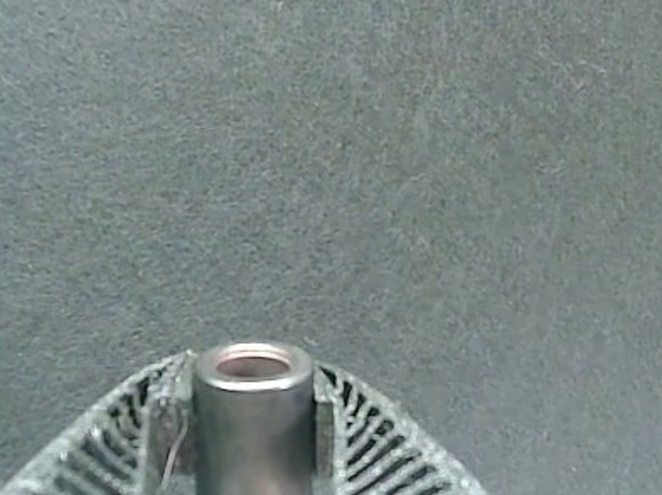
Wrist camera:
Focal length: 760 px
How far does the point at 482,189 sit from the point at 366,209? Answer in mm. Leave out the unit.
45
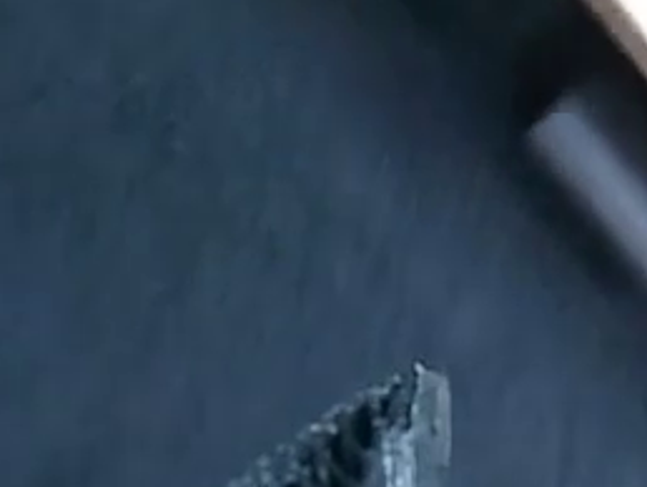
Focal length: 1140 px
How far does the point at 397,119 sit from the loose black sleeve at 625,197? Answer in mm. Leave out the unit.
38
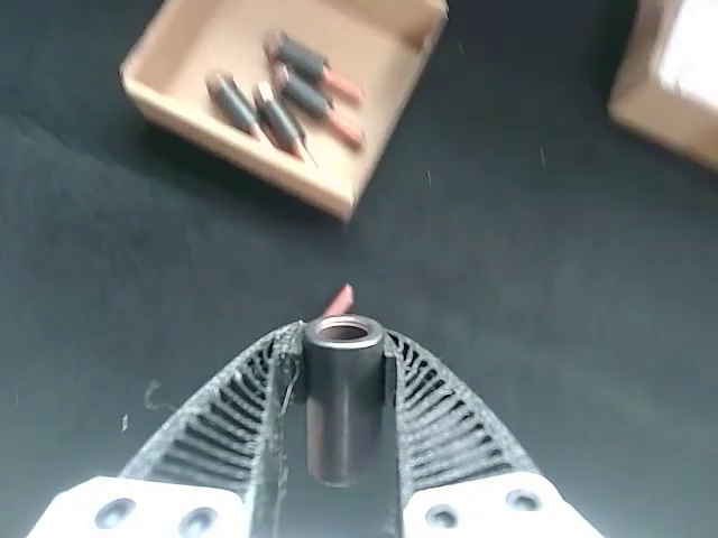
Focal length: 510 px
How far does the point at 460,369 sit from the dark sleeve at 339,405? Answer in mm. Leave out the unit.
232
